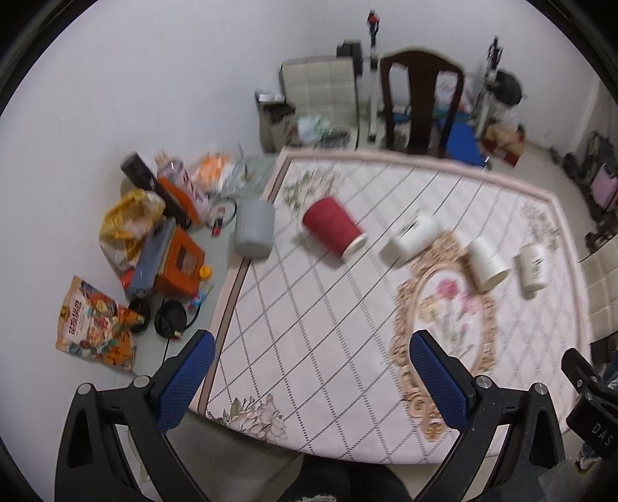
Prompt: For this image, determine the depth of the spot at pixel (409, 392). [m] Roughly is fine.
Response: I'd say 0.33 meters.

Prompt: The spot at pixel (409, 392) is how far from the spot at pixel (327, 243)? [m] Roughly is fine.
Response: approx 0.31 meters

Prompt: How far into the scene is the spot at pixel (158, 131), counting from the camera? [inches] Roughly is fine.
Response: Roughly 19 inches from the viewpoint.

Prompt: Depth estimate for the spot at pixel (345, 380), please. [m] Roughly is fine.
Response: Close to 0.36 meters.

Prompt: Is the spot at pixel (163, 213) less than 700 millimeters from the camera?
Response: Yes

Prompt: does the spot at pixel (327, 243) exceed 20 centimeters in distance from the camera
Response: Yes

